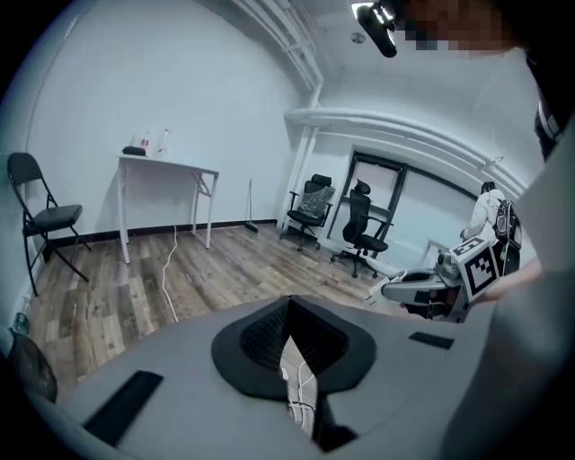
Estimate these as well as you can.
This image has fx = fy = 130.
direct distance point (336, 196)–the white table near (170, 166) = 2.25 m.
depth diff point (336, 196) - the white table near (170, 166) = 1.52 m.
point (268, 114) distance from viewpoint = 1.71 m.
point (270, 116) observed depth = 1.76 m.
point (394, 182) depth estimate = 1.95 m.
